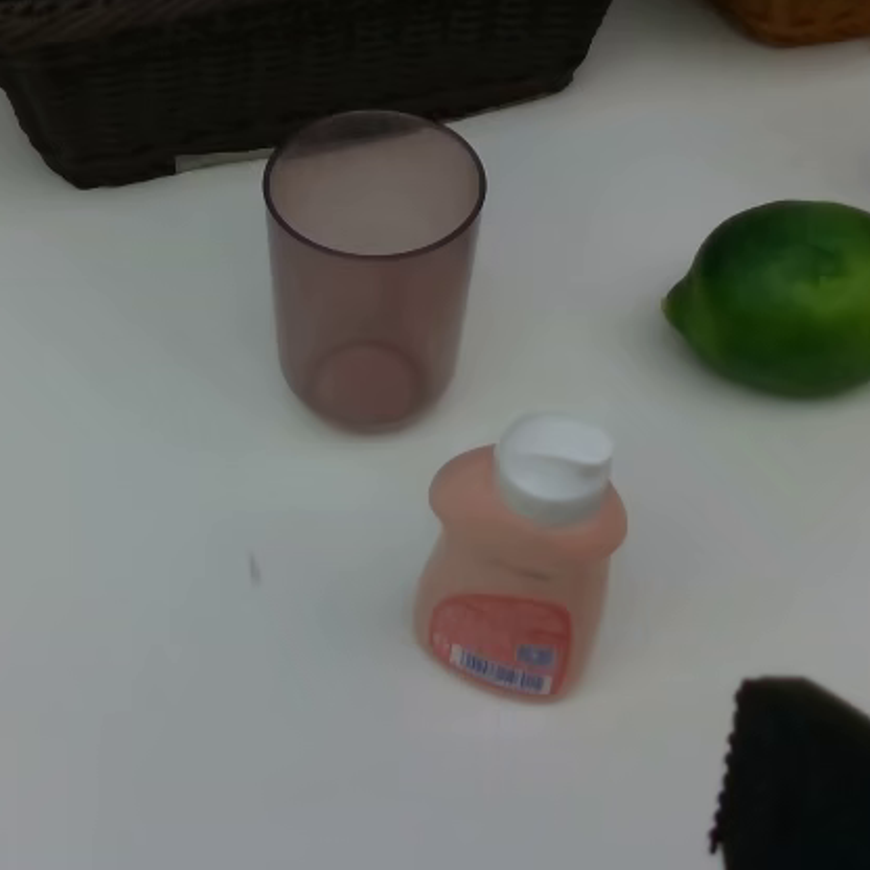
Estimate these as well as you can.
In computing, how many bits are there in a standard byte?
Eight bits

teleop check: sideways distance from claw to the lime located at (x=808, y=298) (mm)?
174 mm right

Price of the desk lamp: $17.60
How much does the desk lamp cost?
$17.60

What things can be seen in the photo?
There is a see-through cup, a small bottle, a green fruit, a dark woven basket, part of a brown object and a black gripper part on a white surface.

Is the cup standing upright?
Yes, the cup is standing upright.

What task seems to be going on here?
A gripper seems to be moving over a table, perhaps to pick up one of the items on it.

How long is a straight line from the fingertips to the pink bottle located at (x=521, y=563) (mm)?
215 mm

